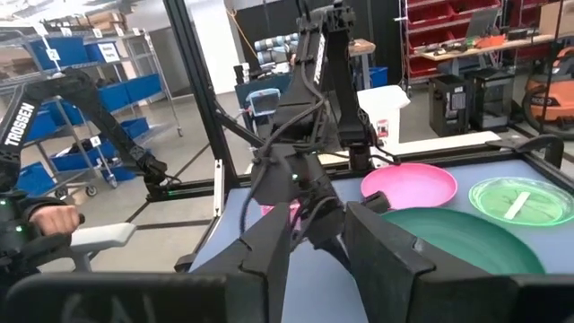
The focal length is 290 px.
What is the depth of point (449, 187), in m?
0.584
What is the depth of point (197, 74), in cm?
69.4
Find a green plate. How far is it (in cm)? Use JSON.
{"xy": [471, 238], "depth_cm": 46.6}
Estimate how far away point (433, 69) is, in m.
3.462
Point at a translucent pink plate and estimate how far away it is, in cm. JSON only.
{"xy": [417, 185], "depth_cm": 63.2}
